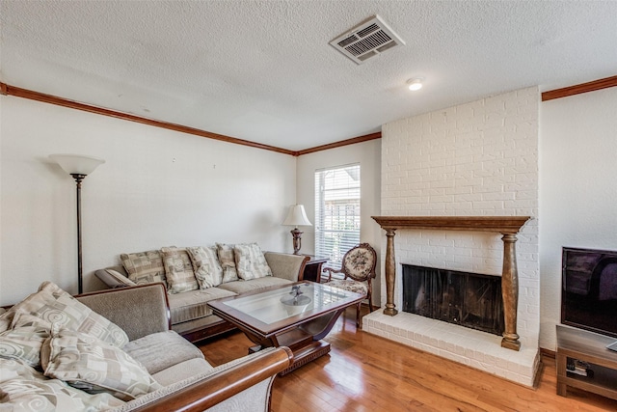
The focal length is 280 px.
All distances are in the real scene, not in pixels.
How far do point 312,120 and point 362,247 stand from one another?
1.83m

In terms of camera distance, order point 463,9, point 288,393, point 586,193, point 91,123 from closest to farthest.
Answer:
point 463,9 < point 288,393 < point 586,193 < point 91,123

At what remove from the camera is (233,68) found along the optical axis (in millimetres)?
2215

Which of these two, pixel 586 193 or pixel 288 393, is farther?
pixel 586 193

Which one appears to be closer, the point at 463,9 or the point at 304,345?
the point at 463,9

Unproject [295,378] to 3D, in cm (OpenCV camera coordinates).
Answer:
(-10, 138, 226)

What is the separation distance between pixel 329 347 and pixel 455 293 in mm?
1487

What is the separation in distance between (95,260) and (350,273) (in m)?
2.96

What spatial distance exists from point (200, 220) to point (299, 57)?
8.54 feet

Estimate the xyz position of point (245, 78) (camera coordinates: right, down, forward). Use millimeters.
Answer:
(-534, -1077, 2383)

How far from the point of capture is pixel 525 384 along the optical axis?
2.18 metres

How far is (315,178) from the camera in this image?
4824mm

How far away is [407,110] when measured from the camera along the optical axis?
3.10 metres

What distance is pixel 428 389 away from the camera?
2123 millimetres

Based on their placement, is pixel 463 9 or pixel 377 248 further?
pixel 377 248

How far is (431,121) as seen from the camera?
313cm

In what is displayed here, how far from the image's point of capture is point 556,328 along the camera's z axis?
7.80 ft

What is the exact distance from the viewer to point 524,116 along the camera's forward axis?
2.55 m

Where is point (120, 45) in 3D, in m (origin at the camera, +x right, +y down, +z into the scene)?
(-1.29, -1.09, 1.92)

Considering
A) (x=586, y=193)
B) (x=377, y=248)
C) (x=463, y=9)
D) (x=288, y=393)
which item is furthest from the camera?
(x=377, y=248)

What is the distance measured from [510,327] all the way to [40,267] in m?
4.35

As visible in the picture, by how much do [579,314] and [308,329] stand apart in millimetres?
2150

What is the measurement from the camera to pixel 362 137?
4.10 m
